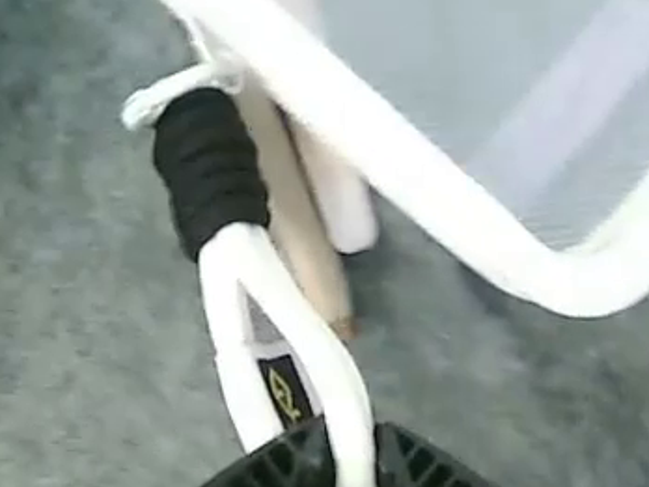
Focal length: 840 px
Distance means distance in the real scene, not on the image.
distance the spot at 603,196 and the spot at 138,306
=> 0.108m
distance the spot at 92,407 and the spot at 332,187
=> 0.075m
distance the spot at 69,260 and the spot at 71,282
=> 0.005m
